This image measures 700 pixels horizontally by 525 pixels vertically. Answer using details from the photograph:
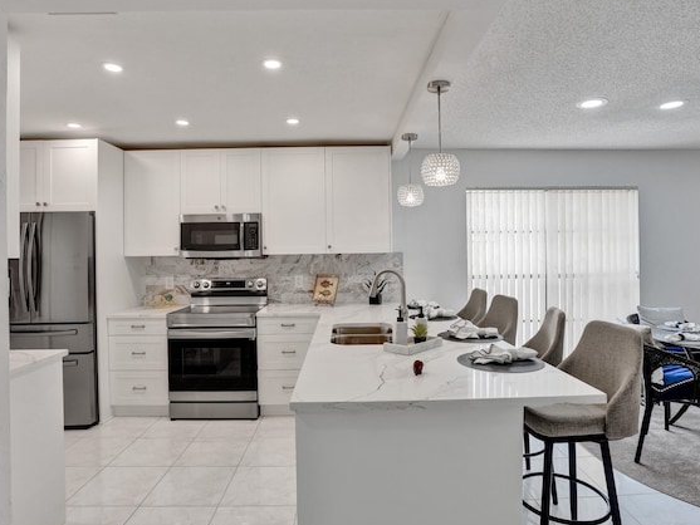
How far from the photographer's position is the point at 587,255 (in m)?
4.84

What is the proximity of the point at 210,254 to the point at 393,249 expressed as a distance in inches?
70.8

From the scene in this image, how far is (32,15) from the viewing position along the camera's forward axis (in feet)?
6.49

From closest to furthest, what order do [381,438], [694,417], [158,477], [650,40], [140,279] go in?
[381,438] < [650,40] < [158,477] < [694,417] < [140,279]

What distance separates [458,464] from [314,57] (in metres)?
2.05

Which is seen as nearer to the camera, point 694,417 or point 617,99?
point 617,99

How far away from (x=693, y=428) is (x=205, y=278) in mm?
4351

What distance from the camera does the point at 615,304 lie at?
4866 mm

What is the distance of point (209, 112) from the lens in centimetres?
339

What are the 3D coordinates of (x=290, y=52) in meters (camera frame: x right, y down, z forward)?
(-0.31, -1.09, 2.38)

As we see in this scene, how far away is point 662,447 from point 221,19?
3.81m

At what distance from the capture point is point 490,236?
15.8 feet

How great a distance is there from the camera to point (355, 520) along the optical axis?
1677 millimetres

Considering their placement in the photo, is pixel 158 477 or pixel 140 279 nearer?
pixel 158 477

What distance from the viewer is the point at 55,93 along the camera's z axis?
115 inches

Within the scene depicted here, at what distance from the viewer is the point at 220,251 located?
4295 mm

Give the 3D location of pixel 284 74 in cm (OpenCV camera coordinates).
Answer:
(-38, -109, 268)

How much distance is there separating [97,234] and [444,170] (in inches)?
116

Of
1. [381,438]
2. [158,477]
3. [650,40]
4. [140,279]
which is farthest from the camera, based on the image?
[140,279]

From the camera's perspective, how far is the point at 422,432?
1690mm

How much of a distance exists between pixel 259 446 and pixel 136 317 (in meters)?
1.58

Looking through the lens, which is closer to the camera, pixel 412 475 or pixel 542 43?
pixel 412 475

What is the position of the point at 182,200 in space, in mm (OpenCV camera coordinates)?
(-1577, -589, 4360)
